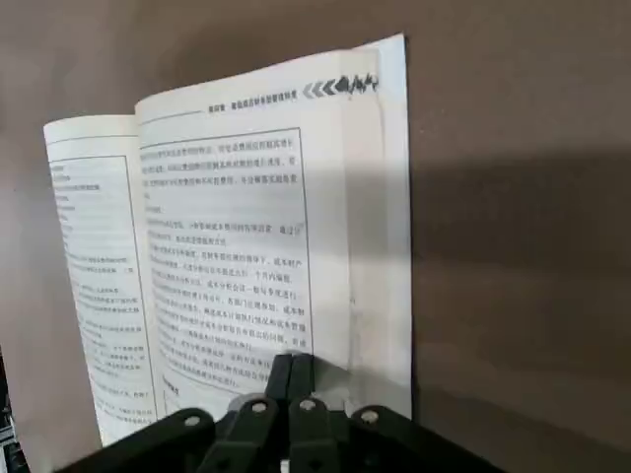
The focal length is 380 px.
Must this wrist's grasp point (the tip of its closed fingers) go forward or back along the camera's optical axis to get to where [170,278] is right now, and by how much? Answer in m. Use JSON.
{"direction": "forward", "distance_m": 0.048}

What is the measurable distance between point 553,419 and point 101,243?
0.246m

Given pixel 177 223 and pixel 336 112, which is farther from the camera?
pixel 177 223

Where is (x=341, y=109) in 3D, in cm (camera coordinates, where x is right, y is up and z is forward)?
(0.8, 4.3, 12.7)

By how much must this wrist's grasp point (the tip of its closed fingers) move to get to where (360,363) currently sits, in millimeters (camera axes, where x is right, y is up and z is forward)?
(25, 8, -15)

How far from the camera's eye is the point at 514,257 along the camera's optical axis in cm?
10.3

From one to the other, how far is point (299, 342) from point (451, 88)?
108 millimetres

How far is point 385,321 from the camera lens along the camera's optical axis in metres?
0.134

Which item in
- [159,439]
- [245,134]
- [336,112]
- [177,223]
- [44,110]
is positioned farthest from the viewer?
[44,110]

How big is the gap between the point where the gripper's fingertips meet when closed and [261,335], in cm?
2.3

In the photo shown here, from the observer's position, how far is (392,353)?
13.3cm

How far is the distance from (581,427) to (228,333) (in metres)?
0.137

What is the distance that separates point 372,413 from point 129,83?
260mm

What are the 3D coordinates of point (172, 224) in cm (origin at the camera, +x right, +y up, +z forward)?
(-7.3, 0.7, 19.3)

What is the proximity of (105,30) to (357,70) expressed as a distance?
9.64 inches

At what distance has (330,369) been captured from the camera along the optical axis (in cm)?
14.7

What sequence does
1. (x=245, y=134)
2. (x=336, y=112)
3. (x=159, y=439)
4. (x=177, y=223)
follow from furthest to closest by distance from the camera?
1. (x=177, y=223)
2. (x=245, y=134)
3. (x=336, y=112)
4. (x=159, y=439)

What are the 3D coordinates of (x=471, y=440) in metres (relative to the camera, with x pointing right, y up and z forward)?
(0.049, -0.064, 0.120)

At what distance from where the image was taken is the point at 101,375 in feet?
0.853

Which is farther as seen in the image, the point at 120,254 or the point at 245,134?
the point at 120,254

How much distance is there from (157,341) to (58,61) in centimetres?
30.3

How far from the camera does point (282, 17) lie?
15.1 cm

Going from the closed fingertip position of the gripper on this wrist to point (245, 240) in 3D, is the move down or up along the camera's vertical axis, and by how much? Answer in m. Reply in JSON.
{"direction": "up", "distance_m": 0.053}

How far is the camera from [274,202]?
5.93 inches

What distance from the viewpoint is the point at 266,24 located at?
15.7 cm

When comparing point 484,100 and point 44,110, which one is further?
point 44,110

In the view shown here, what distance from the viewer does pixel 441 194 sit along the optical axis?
11.5cm
